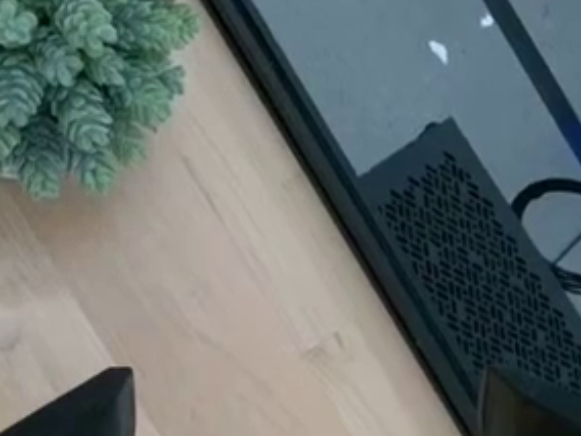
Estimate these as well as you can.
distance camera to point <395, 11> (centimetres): 157
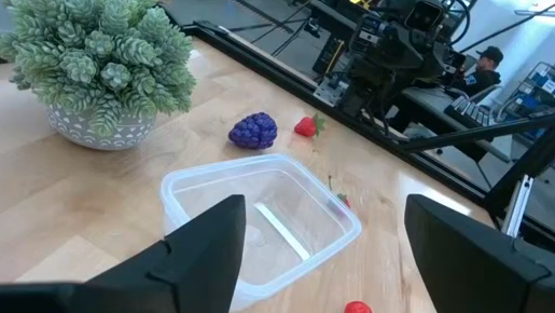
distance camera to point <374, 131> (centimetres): 73
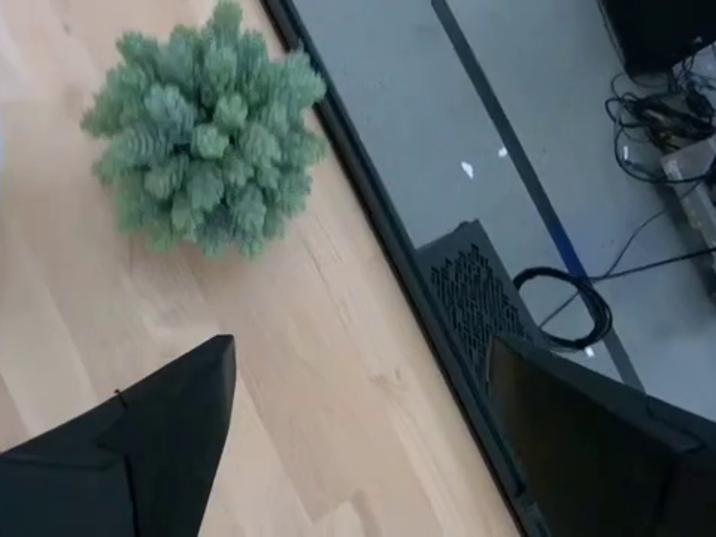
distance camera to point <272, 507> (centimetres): 35
